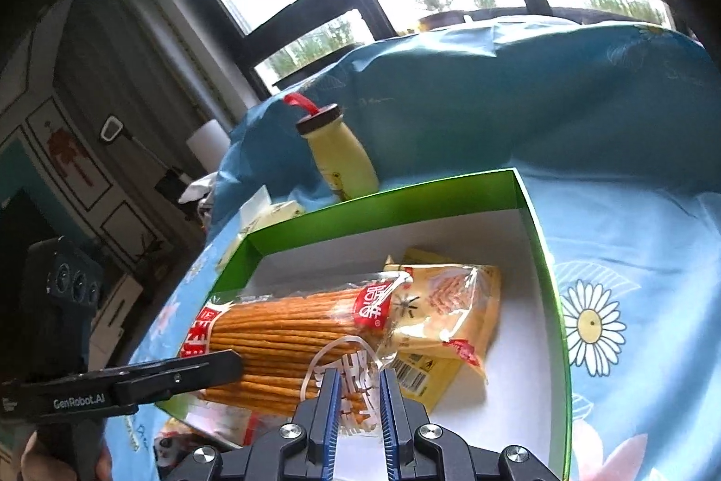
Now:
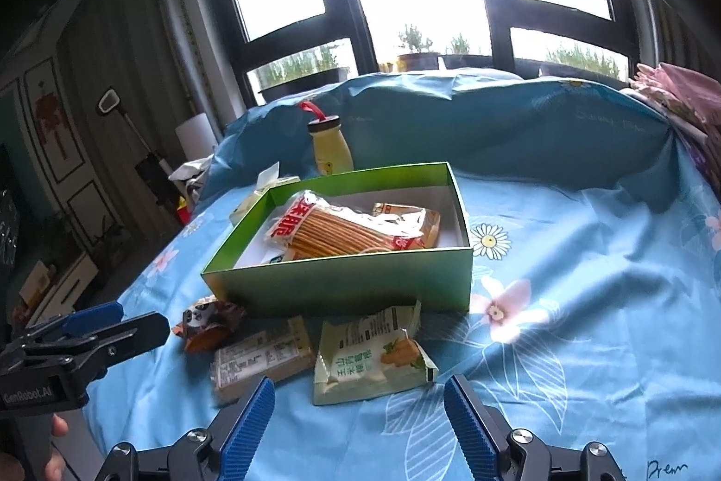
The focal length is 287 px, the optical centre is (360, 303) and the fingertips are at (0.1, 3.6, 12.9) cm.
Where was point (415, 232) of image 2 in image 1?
[461, 334]
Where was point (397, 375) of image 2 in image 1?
out of view
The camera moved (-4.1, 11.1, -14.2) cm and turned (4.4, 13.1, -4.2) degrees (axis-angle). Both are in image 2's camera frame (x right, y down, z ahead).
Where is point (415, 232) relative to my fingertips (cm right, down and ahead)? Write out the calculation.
In image 1: (461, 334)
Lens distortion: small
Corrected for the turn = (461, 334) rotated by (-4.4, -13.1, 4.2) degrees = (389, 359)
Shift in y = 359 - 232 = 127 px
Pixels from centre = 359 - 303 = 56 px
Depth = (focal length · move down - pixels from centre · move ahead) / shift = (287 · 11.1 - 56 · (-14.2)) / 127 = (3185.7 - (-795.2)) / 127 = 3980.9 / 127 = 31.3 cm
Right of the camera ≈ 6.3 cm
Down from the camera ≈ -8.0 cm
From the fingertips = (right, down, depth) - fingertips = (6.3, -8.0, 31.3) - (0.1, 3.6, 12.9) = (6.2, -11.6, 18.4) cm
Between the fingers? no
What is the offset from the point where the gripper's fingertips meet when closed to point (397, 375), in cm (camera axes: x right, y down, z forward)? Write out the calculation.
In image 1: out of view, so can't triangulate
Estimated depth ≈ 21.0 cm
Right of the camera ≈ 2.8 cm
Down from the camera ≈ 5.4 cm
From the fingertips = (right, down, depth) - fingertips = (2.8, 5.4, 21.0) - (0.1, 3.6, 12.9) = (2.7, 1.8, 8.1) cm
Between the fingers? no
